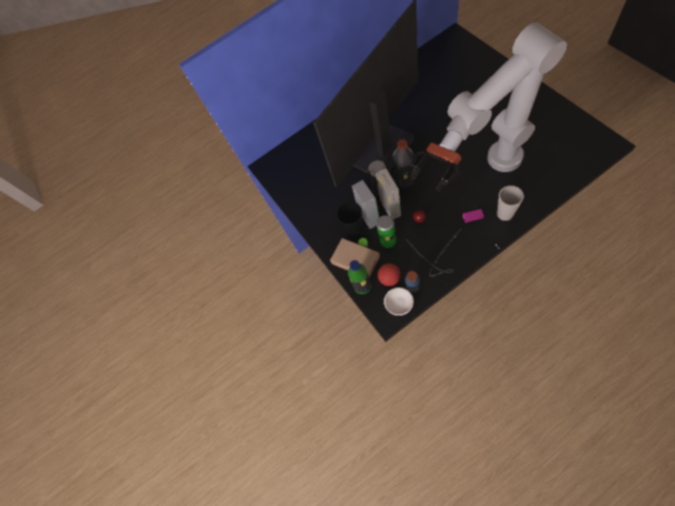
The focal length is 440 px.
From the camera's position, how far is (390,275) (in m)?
1.358

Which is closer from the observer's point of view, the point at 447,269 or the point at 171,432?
the point at 447,269

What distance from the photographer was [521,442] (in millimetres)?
1886

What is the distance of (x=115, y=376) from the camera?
2.349 metres

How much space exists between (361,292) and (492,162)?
0.632 meters

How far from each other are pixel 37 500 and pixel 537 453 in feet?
7.727

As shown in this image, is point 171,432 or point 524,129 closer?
point 524,129

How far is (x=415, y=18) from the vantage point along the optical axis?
53.62 inches

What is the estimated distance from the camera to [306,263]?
2421 millimetres

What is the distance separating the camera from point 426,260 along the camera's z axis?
4.650 feet

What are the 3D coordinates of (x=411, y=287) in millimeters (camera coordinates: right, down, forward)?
(226, 104, 1342)

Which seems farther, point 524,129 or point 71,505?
point 71,505

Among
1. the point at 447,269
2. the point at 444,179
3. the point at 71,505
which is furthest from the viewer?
the point at 71,505

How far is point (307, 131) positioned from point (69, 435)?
196.6cm

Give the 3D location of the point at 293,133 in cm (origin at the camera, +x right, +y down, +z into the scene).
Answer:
(-17.2, -47.2, 173.8)

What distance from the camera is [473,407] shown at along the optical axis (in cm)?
197.5

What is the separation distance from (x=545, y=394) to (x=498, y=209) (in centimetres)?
101.9

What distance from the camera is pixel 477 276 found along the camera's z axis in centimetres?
221.7

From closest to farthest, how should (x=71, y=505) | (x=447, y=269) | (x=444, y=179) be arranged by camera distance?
(x=444, y=179)
(x=447, y=269)
(x=71, y=505)

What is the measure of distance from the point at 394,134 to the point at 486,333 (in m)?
1.064

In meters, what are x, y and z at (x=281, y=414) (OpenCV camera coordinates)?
(-0.270, 0.776, 2.113)

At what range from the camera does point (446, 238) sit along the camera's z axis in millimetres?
1442

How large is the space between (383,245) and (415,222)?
0.136 metres
